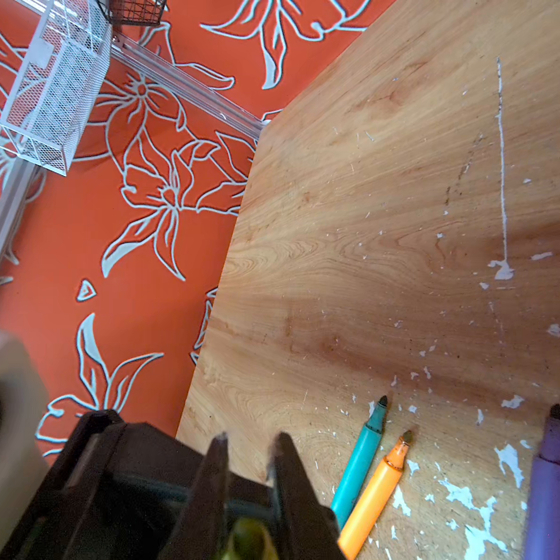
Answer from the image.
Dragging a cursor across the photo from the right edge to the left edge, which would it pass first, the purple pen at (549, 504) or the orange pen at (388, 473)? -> the purple pen
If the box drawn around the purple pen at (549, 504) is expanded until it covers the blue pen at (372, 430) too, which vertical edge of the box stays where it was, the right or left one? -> right
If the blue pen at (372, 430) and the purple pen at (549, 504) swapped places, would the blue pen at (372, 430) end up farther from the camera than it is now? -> no
